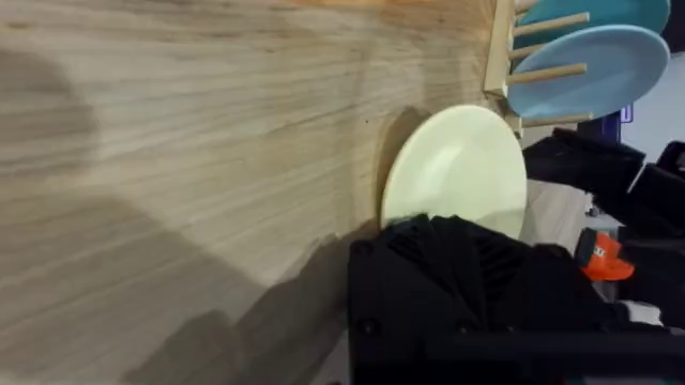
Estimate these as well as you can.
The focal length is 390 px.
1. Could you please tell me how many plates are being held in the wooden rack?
Two plates.
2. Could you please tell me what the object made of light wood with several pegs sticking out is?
It is a wooden dish rack.
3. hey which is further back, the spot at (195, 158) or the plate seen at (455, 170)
That's the plate seen at (455, 170).
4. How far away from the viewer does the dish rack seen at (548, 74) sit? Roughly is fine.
I'd estimate 303 millimetres.
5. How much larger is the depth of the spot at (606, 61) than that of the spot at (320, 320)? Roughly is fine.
About 144 millimetres.
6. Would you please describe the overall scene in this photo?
A black robotic gripper is at a pale cream plate on a light wood-grain surface. Nearby, a wooden rack with pegs holds blue and teal plates. Dark equipment and a bright orange object are visible off to the right.
